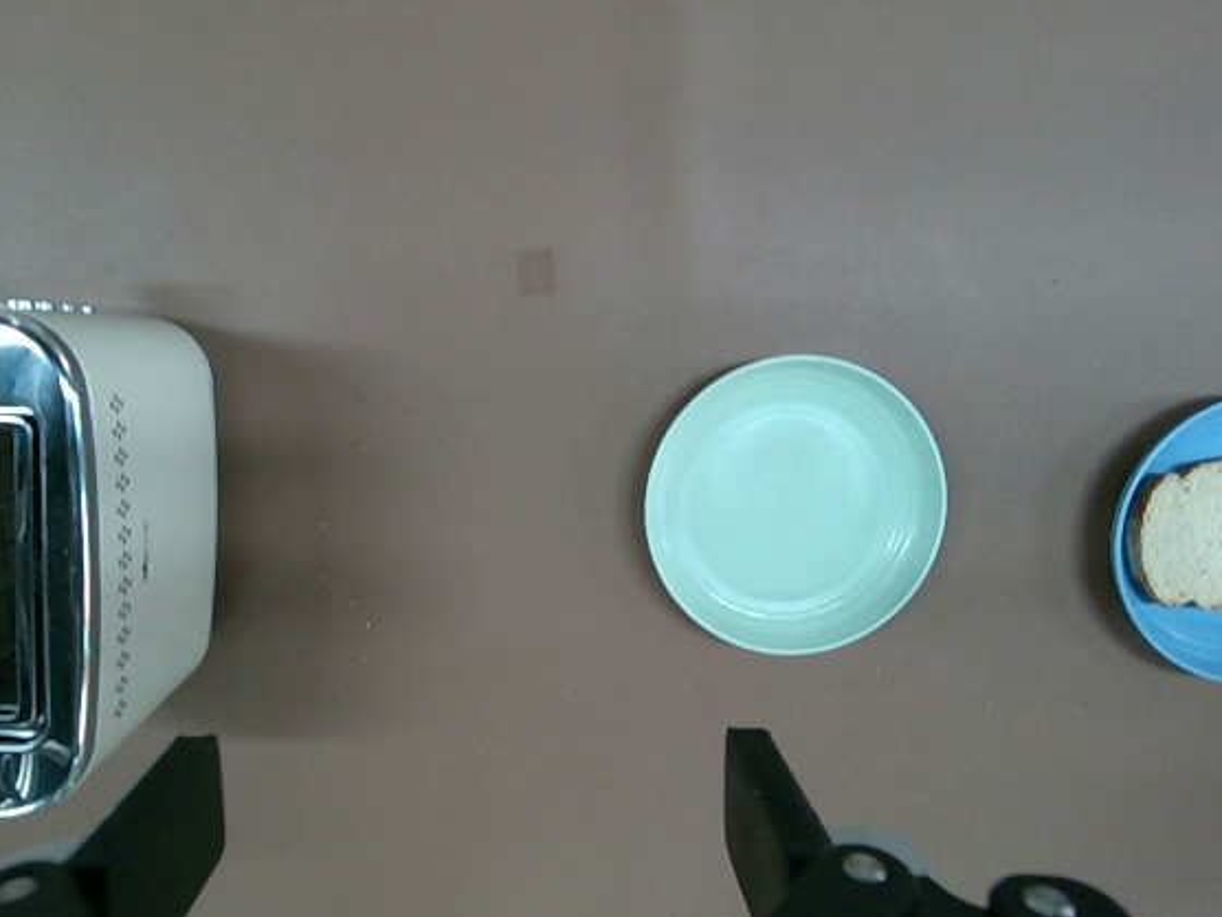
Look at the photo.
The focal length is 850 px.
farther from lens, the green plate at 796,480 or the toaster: The green plate
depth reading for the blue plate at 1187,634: 579 millimetres
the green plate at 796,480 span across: 200 millimetres
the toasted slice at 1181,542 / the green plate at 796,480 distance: 261 millimetres
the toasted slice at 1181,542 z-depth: 565 millimetres
